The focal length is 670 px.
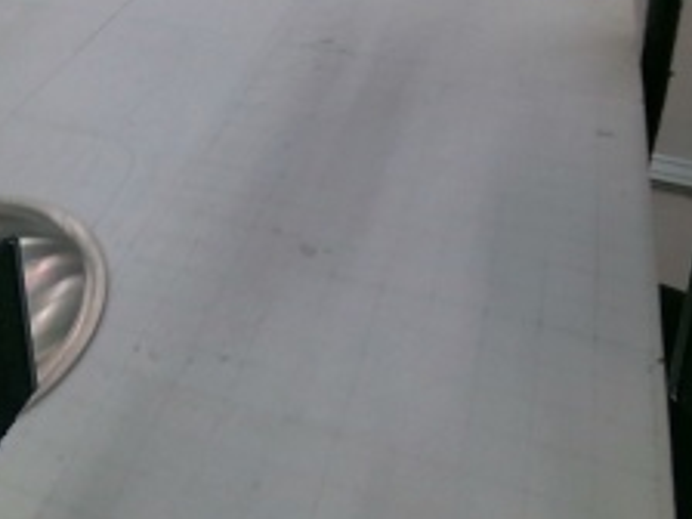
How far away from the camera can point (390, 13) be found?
1.627 feet

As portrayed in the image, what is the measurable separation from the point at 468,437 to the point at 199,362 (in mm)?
114

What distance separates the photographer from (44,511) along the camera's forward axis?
0.239 metres

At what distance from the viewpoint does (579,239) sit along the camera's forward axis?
34.6 centimetres

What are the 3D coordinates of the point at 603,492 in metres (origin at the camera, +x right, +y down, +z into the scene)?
(0.094, 0.085, 0.258)

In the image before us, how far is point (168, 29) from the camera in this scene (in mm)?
471

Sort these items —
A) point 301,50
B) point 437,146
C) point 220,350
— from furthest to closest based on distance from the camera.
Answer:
point 301,50
point 437,146
point 220,350

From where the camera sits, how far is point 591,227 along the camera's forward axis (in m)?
0.352

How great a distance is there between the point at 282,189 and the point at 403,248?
74mm

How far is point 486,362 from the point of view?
293 mm

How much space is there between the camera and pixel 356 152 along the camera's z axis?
384 millimetres

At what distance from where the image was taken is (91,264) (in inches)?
12.35

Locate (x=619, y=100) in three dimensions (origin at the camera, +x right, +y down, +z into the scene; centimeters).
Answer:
(16.9, -9.9, 42.8)

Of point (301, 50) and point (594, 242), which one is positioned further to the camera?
point (301, 50)

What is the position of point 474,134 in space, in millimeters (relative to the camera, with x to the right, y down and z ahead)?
(74, -74, 400)

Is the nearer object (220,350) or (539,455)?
(539,455)

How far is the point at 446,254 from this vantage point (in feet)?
1.096

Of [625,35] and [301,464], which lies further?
[625,35]

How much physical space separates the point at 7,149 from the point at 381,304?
0.238m

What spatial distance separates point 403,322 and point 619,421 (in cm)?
9.4

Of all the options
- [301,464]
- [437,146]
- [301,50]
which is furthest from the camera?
[301,50]

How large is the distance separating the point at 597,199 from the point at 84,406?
27.4 centimetres

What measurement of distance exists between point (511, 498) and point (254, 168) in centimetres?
21.3
